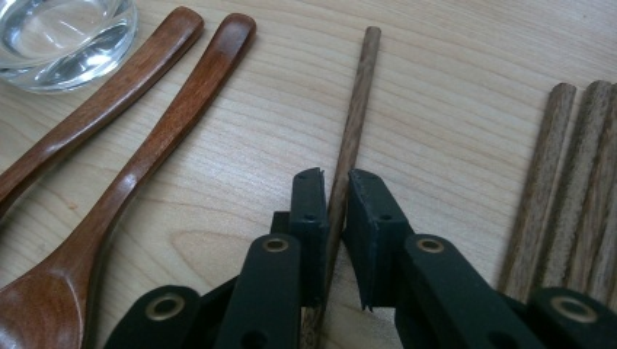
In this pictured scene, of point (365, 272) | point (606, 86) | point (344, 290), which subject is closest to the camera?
point (365, 272)

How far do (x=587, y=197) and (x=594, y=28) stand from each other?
3.49 inches

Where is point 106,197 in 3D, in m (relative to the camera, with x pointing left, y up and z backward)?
(0.067, -0.008, -0.104)

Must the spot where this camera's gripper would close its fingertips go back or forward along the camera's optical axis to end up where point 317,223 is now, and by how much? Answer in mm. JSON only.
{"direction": "back", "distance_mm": 40}

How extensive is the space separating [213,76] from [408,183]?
88 mm

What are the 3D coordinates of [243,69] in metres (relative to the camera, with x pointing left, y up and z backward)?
(0.028, 0.046, -0.137)

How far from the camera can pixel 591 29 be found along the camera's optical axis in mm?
145

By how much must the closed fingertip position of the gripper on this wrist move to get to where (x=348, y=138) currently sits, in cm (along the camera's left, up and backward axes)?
(-0.7, 2.0, -1.0)

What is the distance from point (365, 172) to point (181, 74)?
9.3 cm

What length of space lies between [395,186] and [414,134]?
0.024 metres

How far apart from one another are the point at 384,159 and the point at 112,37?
0.125 m

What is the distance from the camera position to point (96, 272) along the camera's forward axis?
0.326 feet

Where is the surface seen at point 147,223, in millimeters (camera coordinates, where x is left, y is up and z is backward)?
(57, -18, -113)

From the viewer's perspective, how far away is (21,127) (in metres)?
0.126

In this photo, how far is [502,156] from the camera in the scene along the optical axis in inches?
4.83

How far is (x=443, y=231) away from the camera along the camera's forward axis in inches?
4.42

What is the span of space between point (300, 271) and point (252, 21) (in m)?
0.115

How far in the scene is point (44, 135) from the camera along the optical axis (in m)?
0.115

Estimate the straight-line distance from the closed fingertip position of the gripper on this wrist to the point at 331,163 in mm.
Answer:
14

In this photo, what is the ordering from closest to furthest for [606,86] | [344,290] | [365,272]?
[365,272] < [344,290] < [606,86]

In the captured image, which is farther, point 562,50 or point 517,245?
point 562,50

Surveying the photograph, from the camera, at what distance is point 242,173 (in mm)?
120

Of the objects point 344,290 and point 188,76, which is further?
point 188,76

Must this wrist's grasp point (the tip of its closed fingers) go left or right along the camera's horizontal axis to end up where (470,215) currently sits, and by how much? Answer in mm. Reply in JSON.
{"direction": "right", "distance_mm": 51}

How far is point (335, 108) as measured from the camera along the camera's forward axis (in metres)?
0.130

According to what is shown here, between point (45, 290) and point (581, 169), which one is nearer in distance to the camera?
point (45, 290)

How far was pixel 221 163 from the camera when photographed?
0.397ft
